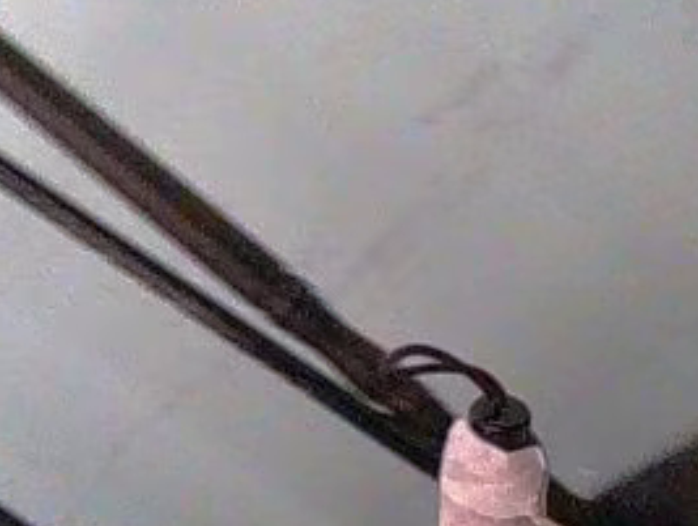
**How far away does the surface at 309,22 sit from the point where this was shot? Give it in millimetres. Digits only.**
392

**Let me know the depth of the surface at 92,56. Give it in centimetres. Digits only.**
42.9

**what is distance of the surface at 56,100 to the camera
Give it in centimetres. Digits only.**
24.0

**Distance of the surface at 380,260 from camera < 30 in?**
yes

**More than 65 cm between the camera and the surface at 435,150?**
no

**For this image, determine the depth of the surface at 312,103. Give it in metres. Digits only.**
0.411

